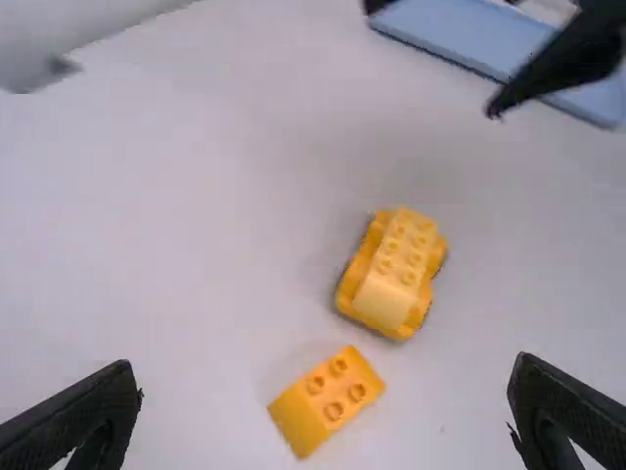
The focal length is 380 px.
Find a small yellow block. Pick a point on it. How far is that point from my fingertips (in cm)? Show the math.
Where the fingertips would meet: at (323, 377), depth ≈ 9.5 cm
Small yellow block: at (327, 399), depth ≈ 19.9 cm
Forward = object depth − fingertip depth = 19.9 − 9.5 = 10.4 cm
Right of the fingertips ≈ 0.2 cm
Down from the fingertips ≈ 5.0 cm
Straight-line distance = √(forward² + right² + down²) = √(10.4² + 0.2² + 5.0²) = 11.5 cm
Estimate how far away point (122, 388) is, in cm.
8.8
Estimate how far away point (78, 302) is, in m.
0.225
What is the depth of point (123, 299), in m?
0.232
